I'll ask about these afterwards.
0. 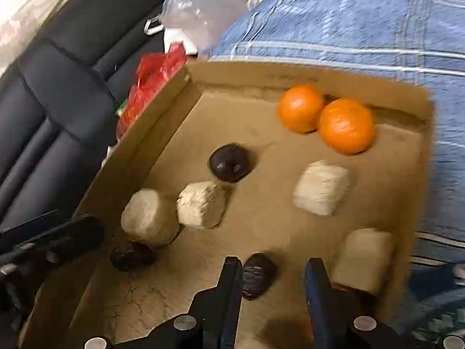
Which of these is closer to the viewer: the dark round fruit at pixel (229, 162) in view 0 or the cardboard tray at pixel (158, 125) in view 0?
the dark round fruit
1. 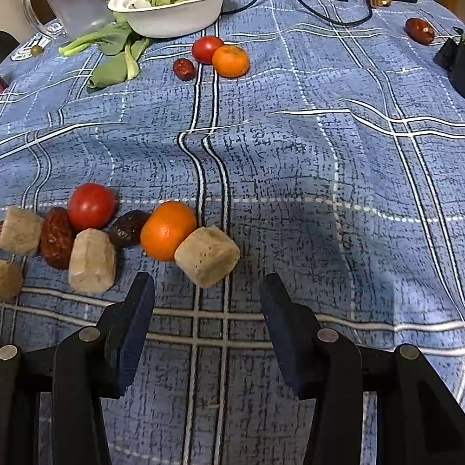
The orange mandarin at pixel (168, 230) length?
34 millimetres
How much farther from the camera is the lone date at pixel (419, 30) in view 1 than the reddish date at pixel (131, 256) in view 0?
35 millimetres
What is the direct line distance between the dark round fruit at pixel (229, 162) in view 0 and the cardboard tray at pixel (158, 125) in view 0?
90 millimetres
